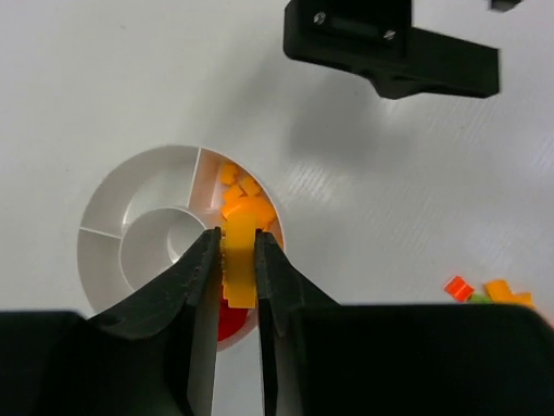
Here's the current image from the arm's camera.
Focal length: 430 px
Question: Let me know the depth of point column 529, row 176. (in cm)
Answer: 36.6 cm

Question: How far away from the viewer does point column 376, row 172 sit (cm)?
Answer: 37.3 cm

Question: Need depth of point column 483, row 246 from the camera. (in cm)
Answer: 36.8 cm

